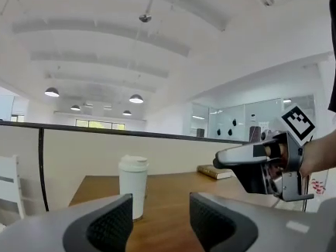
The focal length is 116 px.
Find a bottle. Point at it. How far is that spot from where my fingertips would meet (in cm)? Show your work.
Where the fingertips would meet: at (175, 191), depth: about 11.0 cm
Bottle: at (132, 186), depth: about 29.5 cm
Forward = object depth - fingertip depth = 29.5 - 11.0 = 18.5 cm
Right of the fingertips: about -10.1 cm
Down from the fingertips: about 7.7 cm
Distance = sqrt(forward^2 + right^2 + down^2) = sqrt(18.5^2 + (-10.1)^2 + 7.7^2) = 22.4 cm
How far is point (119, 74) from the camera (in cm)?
420.8
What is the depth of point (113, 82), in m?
4.58
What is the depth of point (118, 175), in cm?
68.2
